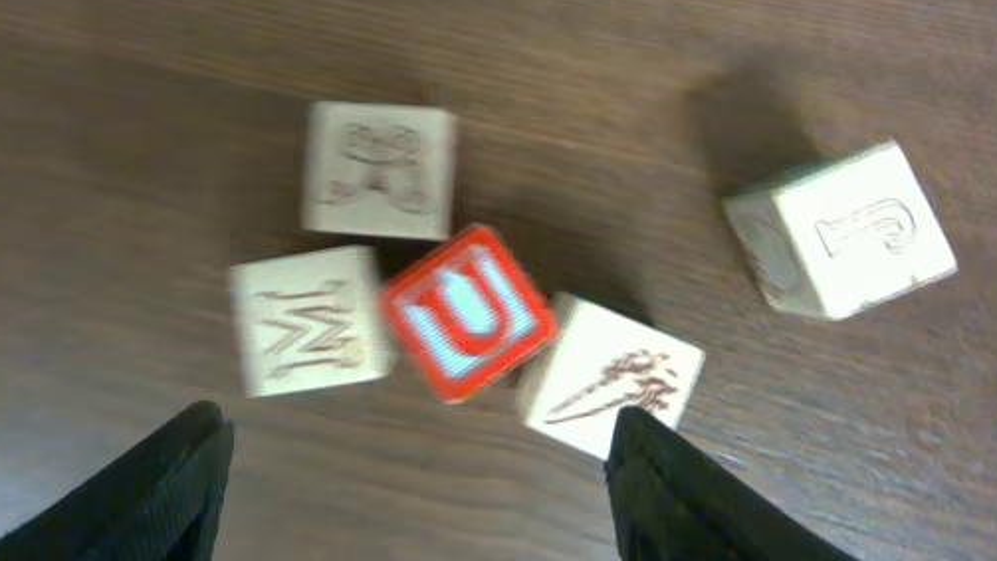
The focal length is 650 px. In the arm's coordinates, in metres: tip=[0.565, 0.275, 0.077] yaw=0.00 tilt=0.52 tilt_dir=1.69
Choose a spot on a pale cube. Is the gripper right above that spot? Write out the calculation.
Pale cube: pixel (316, 343)
Where the gripper would land: (429, 379)
Error right in the picture ~ -0.026 m
Error up in the picture ~ 0.008 m
Picture right, in the arm's axes = (cos(yaw), sin(yaw)) = (cos(0.00), sin(0.00)) = (1.000, 0.000)
Picture up, in the arm's axes = (-sin(yaw), cos(yaw)) = (0.000, 1.000)
Move = error right * picture right + error up * picture up = -0.026 * (1.000, 0.000) + 0.008 * (0.000, 1.000) = (-0.026, 0.008) m
New position = tip + move = (0.565, 0.275) + (-0.026, 0.008) = (0.539, 0.283) m
Length of the move = sqrt((-0.026)**2 + 0.008**2) = 0.027 m
Lined up (within 0.02 m)? 0.027 >= 0.02, so no
